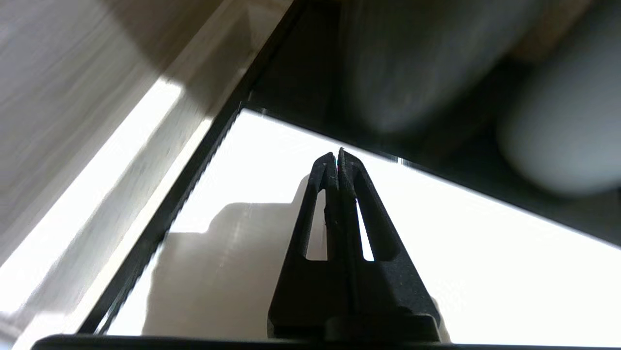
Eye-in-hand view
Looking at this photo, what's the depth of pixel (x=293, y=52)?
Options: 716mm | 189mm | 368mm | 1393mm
189mm
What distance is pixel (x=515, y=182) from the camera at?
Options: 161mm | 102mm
161mm
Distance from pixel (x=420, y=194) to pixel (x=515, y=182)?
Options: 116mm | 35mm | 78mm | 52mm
52mm
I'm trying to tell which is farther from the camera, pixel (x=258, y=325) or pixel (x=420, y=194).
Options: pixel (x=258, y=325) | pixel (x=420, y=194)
pixel (x=420, y=194)
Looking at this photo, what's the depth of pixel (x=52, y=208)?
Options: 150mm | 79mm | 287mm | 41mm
150mm
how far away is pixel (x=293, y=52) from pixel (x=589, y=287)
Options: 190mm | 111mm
190mm
